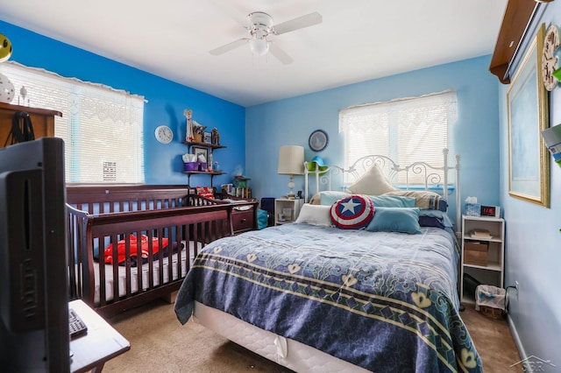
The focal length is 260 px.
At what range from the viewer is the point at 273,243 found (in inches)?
73.2

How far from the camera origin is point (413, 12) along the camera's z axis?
2092 millimetres

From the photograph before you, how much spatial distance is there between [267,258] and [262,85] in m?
2.77

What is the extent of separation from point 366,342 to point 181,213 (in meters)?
1.77

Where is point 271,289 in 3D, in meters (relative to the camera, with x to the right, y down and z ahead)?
(-0.05, 0.58, 1.50)

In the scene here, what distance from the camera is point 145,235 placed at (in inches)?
114

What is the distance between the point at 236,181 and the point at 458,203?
10.2ft

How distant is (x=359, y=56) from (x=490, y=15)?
3.58 feet

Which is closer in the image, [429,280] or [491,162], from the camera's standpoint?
[429,280]

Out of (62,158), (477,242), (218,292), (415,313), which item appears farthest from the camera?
(477,242)

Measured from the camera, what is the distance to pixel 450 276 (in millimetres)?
1460

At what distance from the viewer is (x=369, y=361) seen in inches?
45.5

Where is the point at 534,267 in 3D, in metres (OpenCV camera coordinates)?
(1.49, 0.48, 1.56)

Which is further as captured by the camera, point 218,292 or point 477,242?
point 477,242

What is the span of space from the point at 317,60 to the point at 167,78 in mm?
1927

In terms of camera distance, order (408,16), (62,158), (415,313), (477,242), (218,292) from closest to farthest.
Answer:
(62,158), (415,313), (218,292), (408,16), (477,242)

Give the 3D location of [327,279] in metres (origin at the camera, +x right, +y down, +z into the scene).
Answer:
(0.24, 0.48, 1.35)

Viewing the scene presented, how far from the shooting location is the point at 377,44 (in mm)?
2566

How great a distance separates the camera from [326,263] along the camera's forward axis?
1.45 metres

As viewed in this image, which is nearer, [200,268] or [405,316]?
[405,316]

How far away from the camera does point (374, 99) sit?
3.45m

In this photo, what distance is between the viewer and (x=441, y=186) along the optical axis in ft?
9.95

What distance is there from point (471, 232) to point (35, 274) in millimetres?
3277
